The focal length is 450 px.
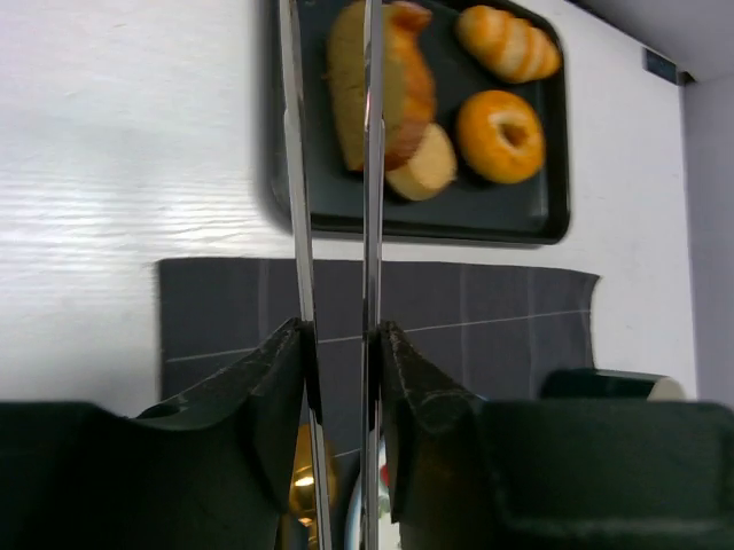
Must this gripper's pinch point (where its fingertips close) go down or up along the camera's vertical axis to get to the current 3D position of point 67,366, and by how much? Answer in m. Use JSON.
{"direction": "down", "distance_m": 0.033}

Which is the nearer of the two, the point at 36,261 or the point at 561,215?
the point at 36,261

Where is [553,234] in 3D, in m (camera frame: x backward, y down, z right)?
(-0.479, -0.048, 0.208)

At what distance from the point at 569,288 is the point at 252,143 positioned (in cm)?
38.3

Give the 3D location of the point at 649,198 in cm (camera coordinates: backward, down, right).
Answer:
(-62.5, -11.3, 40.9)

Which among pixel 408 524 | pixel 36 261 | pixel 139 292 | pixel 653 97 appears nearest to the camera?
pixel 408 524

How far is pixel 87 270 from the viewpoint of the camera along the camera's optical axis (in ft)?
0.86

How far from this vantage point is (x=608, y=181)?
0.57 metres

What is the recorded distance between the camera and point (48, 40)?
256mm

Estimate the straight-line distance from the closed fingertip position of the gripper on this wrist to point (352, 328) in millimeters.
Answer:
207

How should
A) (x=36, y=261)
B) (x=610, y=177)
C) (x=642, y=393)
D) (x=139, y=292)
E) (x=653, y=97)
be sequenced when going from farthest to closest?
(x=653, y=97) → (x=610, y=177) → (x=642, y=393) → (x=139, y=292) → (x=36, y=261)

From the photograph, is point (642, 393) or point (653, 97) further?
point (653, 97)

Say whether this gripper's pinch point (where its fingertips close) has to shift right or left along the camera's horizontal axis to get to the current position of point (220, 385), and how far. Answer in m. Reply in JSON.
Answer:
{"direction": "left", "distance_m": 0.022}

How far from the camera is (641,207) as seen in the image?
612mm

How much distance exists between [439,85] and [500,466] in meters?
0.44

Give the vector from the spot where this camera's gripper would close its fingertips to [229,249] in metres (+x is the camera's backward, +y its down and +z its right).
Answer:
(-0.158, -0.037, -0.082)

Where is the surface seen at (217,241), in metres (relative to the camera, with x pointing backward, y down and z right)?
(-0.303, -0.026, -0.095)

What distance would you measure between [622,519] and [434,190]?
350 millimetres

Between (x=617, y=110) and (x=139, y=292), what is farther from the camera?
(x=617, y=110)

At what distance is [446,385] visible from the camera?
89mm

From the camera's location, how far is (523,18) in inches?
18.23

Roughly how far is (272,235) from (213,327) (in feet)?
0.25

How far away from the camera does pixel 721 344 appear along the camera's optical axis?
2.221 feet

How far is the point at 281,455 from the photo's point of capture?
0.326 ft

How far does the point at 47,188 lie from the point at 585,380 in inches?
18.58

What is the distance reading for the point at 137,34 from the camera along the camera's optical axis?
0.28 metres

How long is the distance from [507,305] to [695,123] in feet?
1.74
